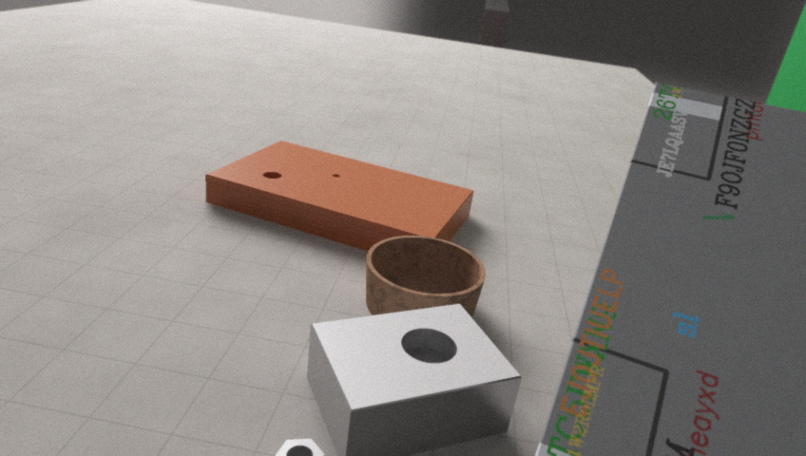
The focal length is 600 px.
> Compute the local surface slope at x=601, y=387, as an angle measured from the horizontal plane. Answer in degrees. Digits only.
29
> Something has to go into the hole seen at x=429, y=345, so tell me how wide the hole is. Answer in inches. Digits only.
0.8
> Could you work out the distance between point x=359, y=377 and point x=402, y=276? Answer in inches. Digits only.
4.2
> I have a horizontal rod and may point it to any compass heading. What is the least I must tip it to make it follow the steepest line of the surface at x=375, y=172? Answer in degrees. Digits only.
0
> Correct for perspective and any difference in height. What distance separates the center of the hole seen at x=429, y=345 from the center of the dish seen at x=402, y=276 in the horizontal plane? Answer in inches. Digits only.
2.5
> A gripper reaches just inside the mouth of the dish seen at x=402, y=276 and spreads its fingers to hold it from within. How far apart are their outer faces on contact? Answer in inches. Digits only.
2.0
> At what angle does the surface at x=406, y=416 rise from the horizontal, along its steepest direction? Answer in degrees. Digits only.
90
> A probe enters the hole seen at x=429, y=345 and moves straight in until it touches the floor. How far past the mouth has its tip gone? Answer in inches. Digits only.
0.3
